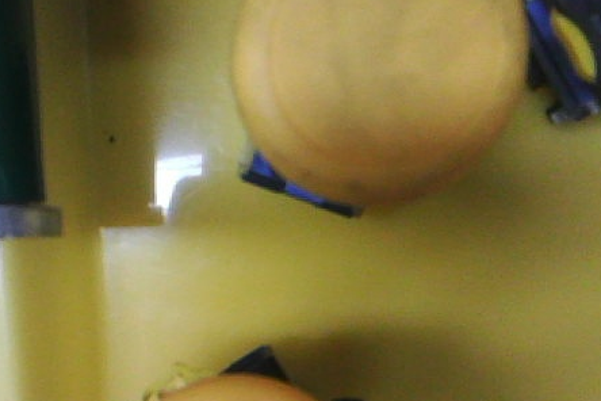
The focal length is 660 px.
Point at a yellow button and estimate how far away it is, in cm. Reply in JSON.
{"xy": [574, 46], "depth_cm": 12.5}
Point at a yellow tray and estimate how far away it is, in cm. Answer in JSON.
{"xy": [502, 374], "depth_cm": 16.5}
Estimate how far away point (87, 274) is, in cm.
16.7
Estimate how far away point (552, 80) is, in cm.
13.4
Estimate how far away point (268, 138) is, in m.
0.090
